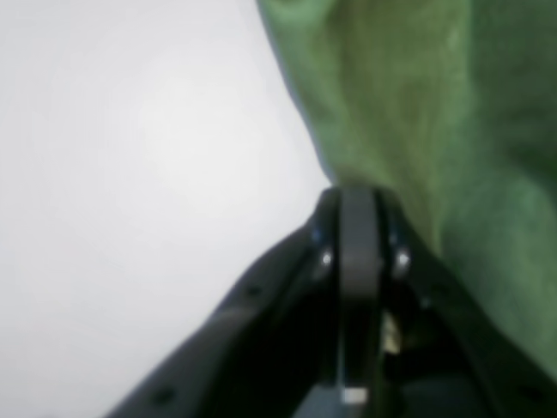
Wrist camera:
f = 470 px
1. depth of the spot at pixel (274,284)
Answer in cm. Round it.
9 cm.
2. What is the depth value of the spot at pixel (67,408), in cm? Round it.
13 cm.
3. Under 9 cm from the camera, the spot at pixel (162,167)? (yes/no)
No.
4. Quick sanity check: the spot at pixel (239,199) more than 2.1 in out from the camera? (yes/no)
Yes.
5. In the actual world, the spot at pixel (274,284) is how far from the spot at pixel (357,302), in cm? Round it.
2 cm.
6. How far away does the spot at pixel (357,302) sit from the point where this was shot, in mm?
96 mm.
